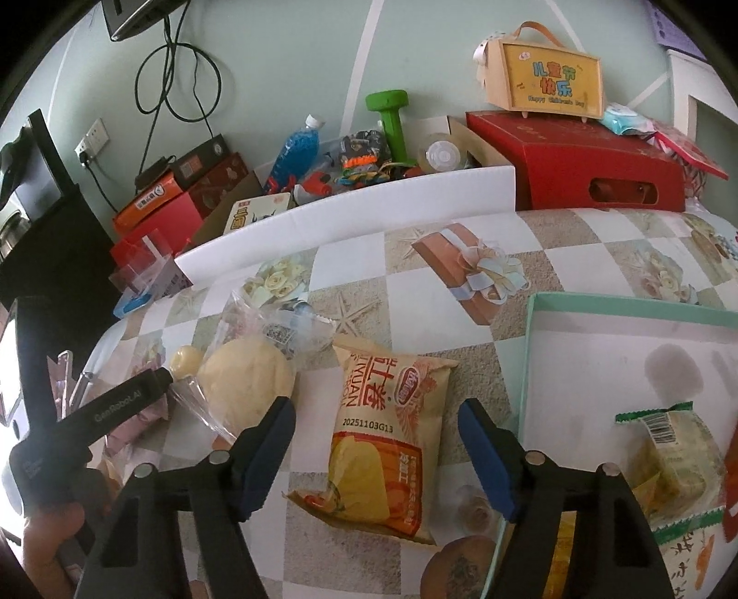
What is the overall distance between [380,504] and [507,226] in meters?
0.22

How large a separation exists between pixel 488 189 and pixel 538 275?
11.1 centimetres

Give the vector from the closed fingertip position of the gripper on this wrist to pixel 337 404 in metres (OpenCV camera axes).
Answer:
(-0.022, 0.009, 0.030)

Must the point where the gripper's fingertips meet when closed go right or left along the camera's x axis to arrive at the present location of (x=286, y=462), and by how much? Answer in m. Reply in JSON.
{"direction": "left", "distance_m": 0.050}

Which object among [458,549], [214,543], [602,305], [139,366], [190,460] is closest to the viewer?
[214,543]

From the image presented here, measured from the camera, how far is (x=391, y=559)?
9.8 cm

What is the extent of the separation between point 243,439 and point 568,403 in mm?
146

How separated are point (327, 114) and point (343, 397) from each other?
0.53 meters

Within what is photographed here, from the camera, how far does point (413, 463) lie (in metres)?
0.10

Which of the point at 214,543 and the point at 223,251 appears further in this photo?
the point at 223,251

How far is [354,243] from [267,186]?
1.132 feet

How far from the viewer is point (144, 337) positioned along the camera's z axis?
0.26m

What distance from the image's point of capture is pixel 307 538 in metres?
0.11

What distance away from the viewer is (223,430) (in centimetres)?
14.3

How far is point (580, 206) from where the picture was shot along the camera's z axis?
25.7 centimetres

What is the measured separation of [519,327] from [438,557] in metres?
0.13

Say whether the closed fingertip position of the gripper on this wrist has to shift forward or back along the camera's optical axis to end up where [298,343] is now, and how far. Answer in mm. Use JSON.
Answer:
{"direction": "forward", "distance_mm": 39}

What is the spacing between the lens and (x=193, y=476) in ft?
0.20

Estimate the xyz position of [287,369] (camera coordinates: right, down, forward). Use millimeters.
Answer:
(-49, 26, 158)

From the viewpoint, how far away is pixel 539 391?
0.13 meters

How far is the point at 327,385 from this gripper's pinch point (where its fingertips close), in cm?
4.8

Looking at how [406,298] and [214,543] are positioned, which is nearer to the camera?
[214,543]

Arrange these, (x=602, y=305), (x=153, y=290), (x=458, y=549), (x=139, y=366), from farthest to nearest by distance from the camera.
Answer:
1. (x=153, y=290)
2. (x=139, y=366)
3. (x=602, y=305)
4. (x=458, y=549)

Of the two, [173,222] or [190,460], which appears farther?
[173,222]

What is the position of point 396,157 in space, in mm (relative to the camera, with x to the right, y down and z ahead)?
(42, -296, 438)

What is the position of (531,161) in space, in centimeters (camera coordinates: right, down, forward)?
(17.7, -18.3, 24.4)

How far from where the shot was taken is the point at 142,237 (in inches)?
15.34
